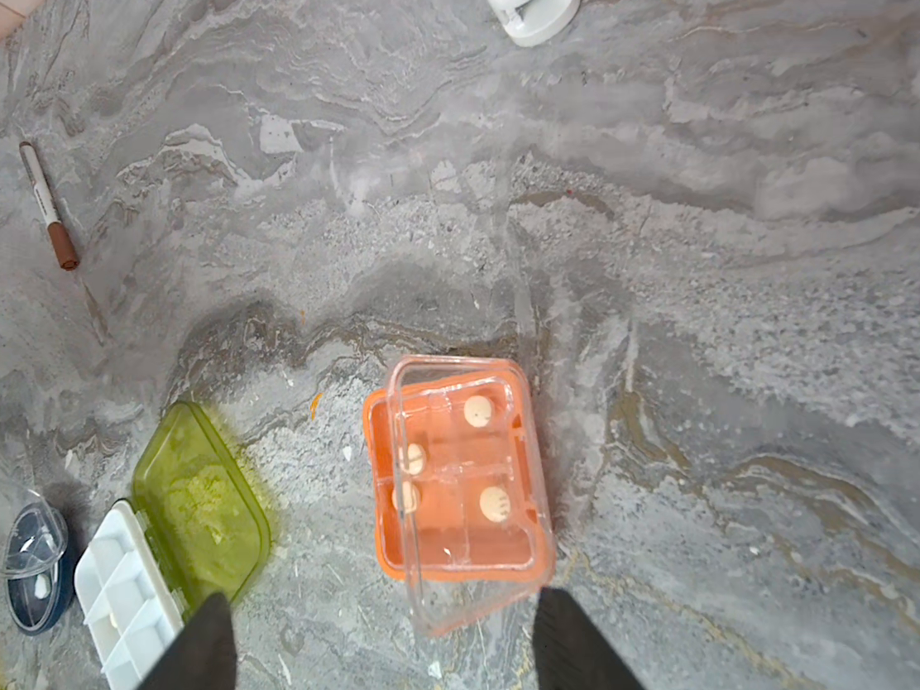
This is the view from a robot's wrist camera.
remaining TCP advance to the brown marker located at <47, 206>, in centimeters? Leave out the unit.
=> 34.9
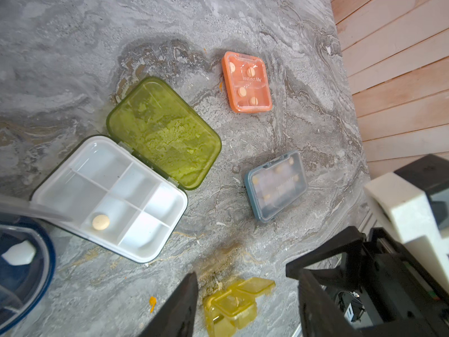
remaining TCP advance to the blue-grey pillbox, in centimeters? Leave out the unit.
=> 16.0
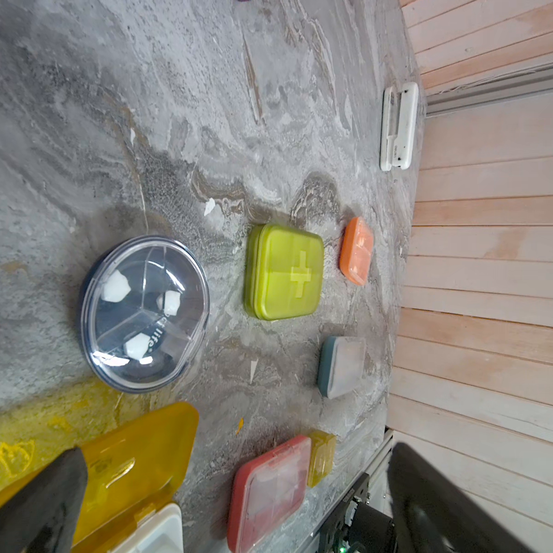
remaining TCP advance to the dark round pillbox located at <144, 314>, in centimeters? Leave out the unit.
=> 7.4
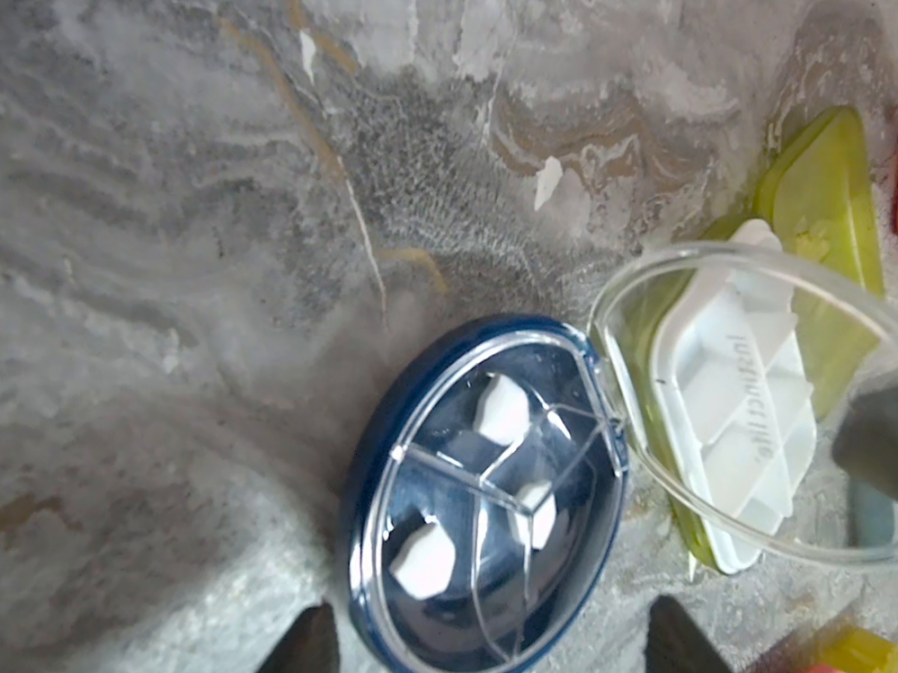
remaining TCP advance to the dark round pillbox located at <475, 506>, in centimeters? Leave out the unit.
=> 3.2
